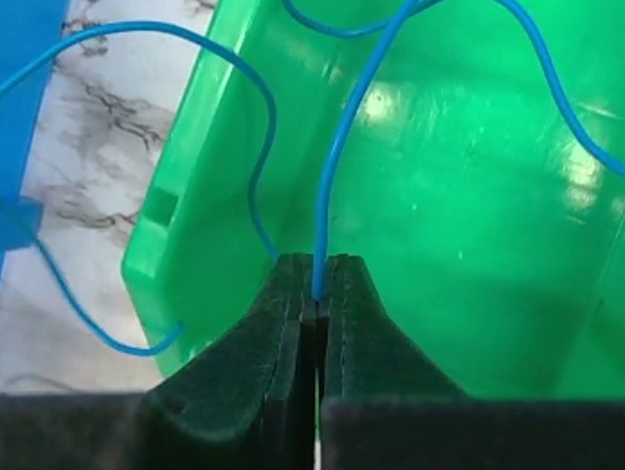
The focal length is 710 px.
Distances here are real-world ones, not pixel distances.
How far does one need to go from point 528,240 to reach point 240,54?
4.32 inches

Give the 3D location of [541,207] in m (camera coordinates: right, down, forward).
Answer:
(0.068, -0.008, 0.208)

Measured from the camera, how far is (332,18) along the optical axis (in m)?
0.187

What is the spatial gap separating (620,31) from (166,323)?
0.150 meters

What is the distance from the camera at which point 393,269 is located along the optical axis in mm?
220

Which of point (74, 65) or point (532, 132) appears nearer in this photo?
point (532, 132)

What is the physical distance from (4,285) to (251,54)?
148 mm

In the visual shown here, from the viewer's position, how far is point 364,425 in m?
0.034

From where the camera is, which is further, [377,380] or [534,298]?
[534,298]

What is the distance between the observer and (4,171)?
0.757ft

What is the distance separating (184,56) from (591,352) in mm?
154

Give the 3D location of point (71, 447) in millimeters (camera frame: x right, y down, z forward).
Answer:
(-11, 10, 34)

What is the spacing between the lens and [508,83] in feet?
0.676

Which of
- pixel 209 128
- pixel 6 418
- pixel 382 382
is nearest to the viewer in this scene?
pixel 6 418

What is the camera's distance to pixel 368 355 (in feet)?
0.296

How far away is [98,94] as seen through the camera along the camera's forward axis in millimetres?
236

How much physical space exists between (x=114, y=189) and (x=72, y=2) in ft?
0.211

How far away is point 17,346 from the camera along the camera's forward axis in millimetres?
251

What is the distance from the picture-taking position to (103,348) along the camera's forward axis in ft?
0.802

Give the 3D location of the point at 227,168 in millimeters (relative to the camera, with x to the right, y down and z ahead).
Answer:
(-19, -15, 160)

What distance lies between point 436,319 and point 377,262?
2.5 centimetres

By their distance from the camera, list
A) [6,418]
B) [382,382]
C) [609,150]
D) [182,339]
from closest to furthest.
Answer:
[6,418] → [382,382] → [182,339] → [609,150]

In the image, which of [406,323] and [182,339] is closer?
[182,339]
